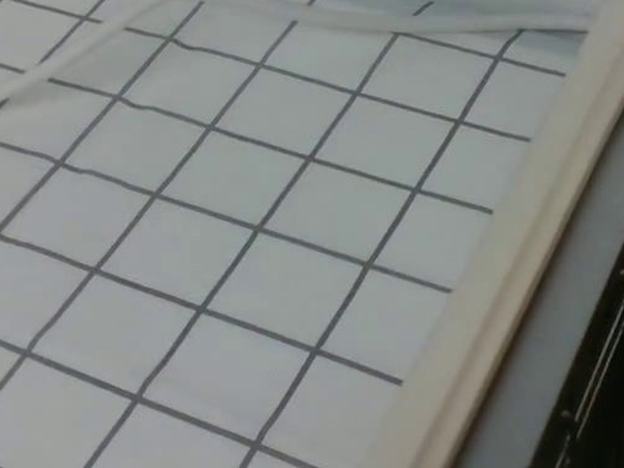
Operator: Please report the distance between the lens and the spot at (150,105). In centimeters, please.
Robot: ~49.6 centimeters
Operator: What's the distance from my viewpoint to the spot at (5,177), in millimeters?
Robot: ~484 millimeters
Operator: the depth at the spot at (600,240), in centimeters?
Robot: ~19.5 centimeters
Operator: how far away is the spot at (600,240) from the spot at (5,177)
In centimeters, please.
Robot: ~34.1 centimeters
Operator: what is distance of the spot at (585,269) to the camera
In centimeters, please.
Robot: ~19.1 centimeters
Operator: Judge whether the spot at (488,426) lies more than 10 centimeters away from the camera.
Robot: yes
